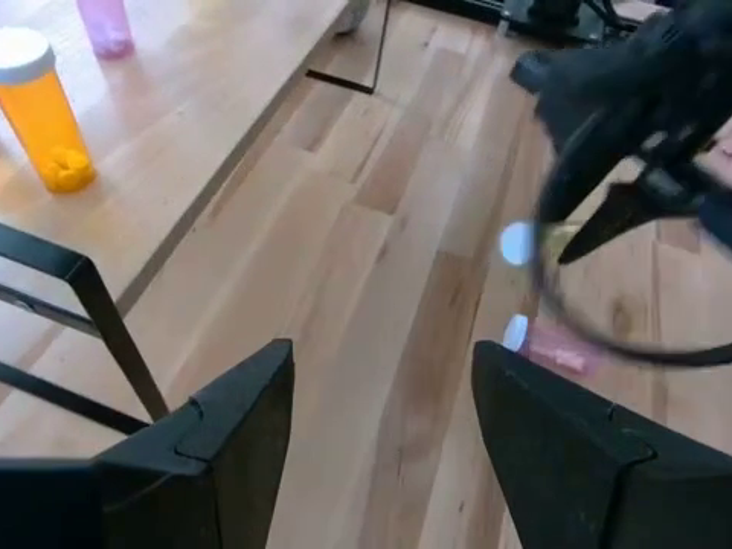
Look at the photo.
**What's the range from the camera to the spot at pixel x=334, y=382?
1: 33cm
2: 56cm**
1

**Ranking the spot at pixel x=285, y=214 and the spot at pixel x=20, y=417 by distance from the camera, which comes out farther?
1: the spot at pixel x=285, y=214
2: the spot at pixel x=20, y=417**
1

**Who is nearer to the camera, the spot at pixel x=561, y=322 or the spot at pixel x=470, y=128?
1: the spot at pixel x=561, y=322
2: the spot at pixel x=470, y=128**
1

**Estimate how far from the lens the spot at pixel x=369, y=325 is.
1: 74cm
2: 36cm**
2

